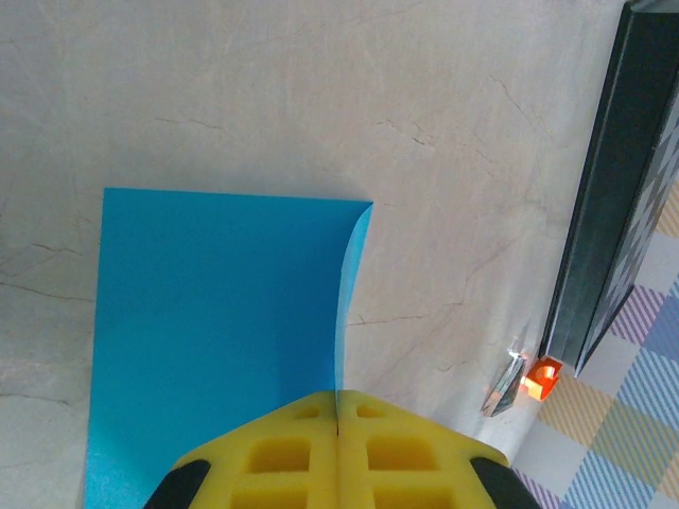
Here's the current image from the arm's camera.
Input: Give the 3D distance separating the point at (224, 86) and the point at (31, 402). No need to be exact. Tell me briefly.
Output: Straight line: 9 cm.
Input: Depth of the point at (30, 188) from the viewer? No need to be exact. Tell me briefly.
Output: Depth: 8 cm.
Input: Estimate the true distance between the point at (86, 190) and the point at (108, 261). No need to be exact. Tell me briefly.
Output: Somewhere around 2 cm.
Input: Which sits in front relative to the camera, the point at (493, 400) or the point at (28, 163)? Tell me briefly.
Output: The point at (28, 163), it seems.
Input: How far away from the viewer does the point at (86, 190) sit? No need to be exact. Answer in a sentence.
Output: Its depth is about 9 cm.
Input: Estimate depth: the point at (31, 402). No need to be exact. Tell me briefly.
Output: Somewhere near 10 cm.
